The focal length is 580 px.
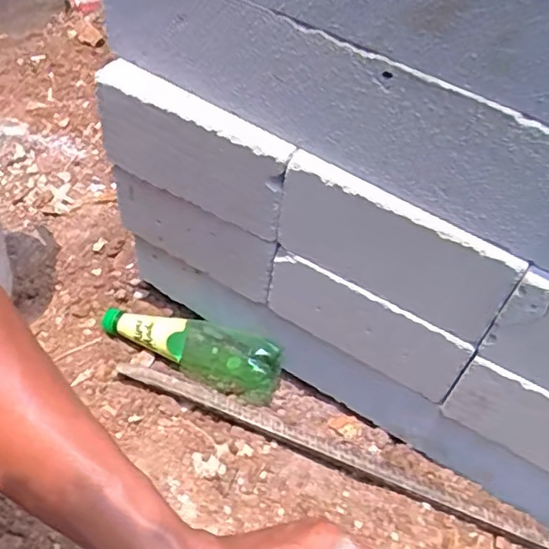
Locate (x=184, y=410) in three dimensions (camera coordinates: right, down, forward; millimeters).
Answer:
(-100, 150, 638)

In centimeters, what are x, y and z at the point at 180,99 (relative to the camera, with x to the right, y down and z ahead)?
(-8.0, -14.9, 49.3)

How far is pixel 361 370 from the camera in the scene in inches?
23.21

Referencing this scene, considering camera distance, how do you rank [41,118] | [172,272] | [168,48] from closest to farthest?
1. [168,48]
2. [172,272]
3. [41,118]

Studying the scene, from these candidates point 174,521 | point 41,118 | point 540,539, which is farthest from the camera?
point 41,118

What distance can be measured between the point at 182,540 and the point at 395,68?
1.035ft

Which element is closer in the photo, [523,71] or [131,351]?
[523,71]

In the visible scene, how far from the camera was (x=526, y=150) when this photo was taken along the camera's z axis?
0.367 meters

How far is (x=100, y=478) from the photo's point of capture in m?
0.310

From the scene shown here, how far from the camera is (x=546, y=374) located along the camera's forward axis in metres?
0.457

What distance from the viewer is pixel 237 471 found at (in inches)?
23.11

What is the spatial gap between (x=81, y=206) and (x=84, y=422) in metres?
0.591

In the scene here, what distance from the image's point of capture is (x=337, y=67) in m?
0.403

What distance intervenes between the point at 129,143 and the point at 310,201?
185 millimetres

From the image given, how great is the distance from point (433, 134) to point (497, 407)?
0.840 ft

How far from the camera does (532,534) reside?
0.564 m

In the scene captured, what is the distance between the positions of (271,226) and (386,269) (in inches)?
4.38

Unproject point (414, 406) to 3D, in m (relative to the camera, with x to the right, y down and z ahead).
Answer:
(0.140, 0.132, 0.580)

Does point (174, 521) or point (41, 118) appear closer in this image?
point (174, 521)

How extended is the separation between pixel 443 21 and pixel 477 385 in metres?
0.305

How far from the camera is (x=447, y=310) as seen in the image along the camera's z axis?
1.561 feet

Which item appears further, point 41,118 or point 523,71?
point 41,118

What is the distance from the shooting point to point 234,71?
46.0cm
